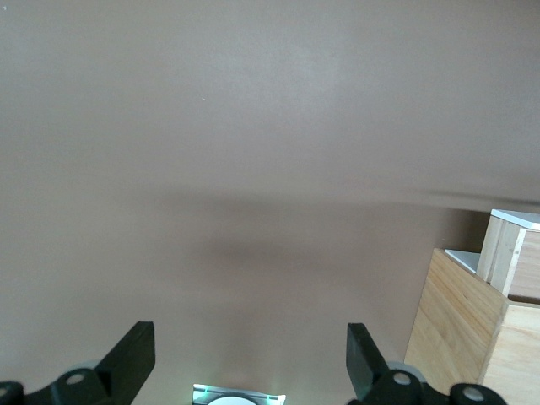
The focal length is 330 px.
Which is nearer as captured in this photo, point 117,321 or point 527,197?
point 527,197

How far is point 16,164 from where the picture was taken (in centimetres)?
57.8

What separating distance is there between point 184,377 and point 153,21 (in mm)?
682

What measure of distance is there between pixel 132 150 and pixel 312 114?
320mm

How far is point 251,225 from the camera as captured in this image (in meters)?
0.604

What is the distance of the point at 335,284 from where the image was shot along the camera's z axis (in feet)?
2.077

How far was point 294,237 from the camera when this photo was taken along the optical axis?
610 mm

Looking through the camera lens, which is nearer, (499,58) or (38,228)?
(499,58)

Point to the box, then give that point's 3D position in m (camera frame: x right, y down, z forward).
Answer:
(460,337), at (0.285, 0.200, 0.491)

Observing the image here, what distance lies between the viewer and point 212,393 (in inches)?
27.56

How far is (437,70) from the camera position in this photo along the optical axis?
536 millimetres

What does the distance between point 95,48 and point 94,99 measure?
0.082 m

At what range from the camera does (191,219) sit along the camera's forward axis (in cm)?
60.2

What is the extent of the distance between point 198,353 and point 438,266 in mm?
503

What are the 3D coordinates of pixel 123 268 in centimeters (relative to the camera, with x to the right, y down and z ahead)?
(-28.7, 12.1, 62.8)

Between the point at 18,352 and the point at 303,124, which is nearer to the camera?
the point at 303,124

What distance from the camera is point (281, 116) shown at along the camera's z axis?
0.556 meters

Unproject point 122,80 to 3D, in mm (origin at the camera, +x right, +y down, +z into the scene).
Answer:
(-250, -210, 542)
